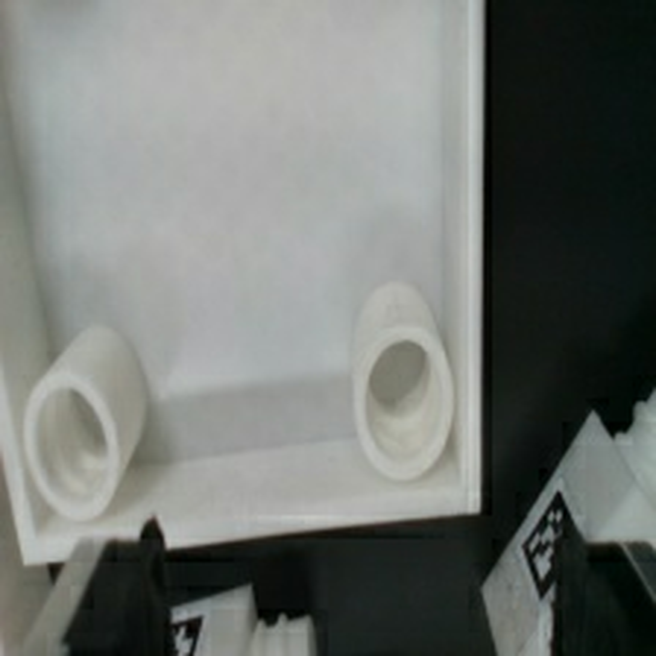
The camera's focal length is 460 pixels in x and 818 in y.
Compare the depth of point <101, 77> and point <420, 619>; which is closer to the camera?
point <101, 77>

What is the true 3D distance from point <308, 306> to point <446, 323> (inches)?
2.0 inches

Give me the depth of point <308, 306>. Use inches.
6.9 inches

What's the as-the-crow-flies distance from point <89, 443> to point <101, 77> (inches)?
3.2 inches

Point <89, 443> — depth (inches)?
7.3 inches

